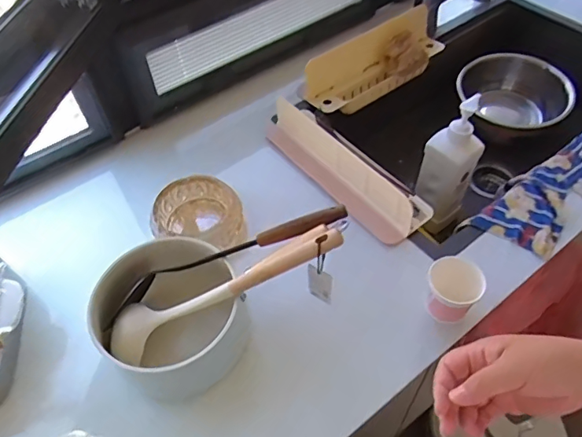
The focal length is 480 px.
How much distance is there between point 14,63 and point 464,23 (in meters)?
0.987

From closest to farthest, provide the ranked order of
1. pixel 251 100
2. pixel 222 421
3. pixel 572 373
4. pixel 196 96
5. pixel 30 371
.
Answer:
pixel 572 373
pixel 222 421
pixel 30 371
pixel 196 96
pixel 251 100

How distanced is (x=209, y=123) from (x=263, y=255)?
54.4cm

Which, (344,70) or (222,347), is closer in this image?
(222,347)

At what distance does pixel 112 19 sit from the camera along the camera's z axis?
2.383 feet

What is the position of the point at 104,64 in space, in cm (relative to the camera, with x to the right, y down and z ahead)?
(-31.4, -25.9, 80.7)

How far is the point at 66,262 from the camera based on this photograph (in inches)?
43.07

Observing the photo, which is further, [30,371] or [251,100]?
[251,100]

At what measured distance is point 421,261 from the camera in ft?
2.460

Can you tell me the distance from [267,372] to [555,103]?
0.939 m

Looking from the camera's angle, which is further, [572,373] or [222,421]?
[222,421]

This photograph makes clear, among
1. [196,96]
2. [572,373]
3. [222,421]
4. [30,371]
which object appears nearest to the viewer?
[572,373]

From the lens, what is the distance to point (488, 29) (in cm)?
119.4

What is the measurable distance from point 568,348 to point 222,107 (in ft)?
2.826

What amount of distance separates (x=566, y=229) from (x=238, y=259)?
0.530 m

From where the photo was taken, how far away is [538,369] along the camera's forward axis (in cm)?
39.7

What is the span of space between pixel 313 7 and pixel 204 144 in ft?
1.274

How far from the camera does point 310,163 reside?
0.914m

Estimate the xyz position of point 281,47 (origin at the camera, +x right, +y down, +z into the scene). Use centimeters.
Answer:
(-2.1, -39.4, 110.4)

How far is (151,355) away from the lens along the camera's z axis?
1.993 feet

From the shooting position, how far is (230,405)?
0.636 m

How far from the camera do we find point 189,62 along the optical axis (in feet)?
3.119

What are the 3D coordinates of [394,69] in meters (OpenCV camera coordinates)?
(0.220, -0.317, 1.020)
